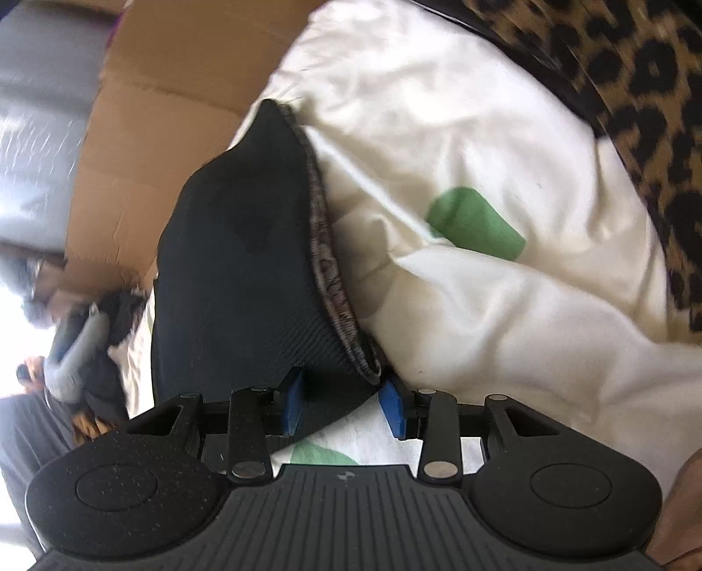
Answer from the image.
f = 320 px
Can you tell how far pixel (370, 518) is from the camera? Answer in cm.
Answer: 4.3
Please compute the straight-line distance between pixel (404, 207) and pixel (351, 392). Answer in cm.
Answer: 8.8
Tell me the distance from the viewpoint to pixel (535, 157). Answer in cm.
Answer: 11.0
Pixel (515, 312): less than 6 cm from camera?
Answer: nope
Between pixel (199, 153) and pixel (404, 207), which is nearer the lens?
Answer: pixel (404, 207)
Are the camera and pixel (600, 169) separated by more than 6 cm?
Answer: yep
